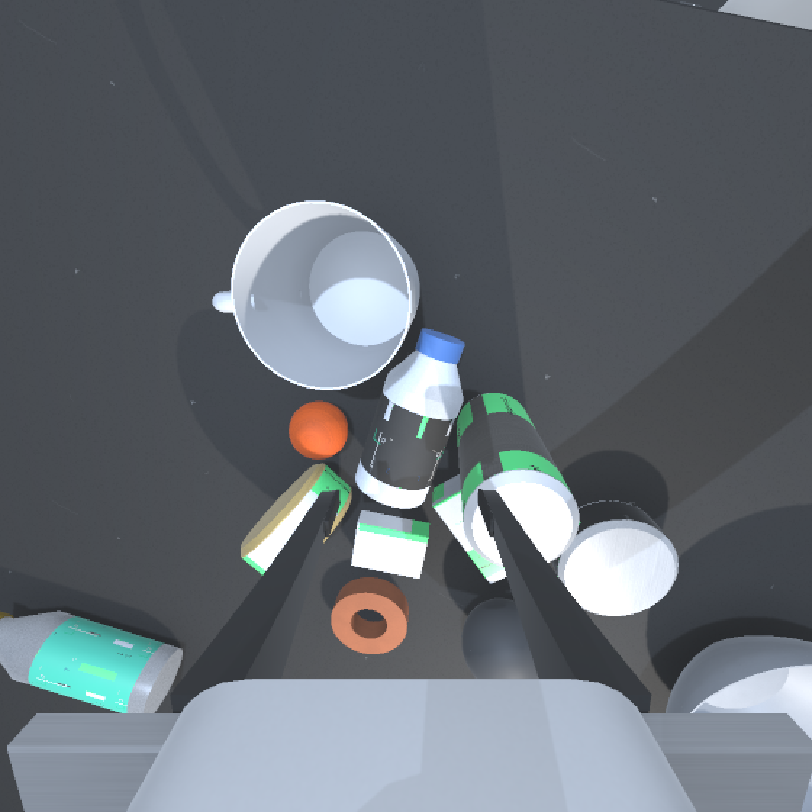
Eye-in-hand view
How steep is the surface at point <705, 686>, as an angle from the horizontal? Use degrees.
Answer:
~77°.
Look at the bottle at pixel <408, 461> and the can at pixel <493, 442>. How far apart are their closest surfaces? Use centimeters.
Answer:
~0.4 centimetres.
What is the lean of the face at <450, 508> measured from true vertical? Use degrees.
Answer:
~89°.
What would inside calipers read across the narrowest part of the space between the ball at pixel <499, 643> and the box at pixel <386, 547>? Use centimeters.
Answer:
~5.0 centimetres.
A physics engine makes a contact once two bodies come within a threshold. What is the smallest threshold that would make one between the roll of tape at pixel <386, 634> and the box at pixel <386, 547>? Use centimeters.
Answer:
~2.4 centimetres.
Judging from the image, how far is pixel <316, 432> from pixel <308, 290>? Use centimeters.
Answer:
~9.9 centimetres.
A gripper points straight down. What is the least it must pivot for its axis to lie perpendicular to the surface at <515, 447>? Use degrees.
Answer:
~90°.
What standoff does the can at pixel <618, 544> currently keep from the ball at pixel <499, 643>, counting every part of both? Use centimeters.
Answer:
~3.2 centimetres.
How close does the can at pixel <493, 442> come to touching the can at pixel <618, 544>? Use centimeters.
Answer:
~6.8 centimetres.
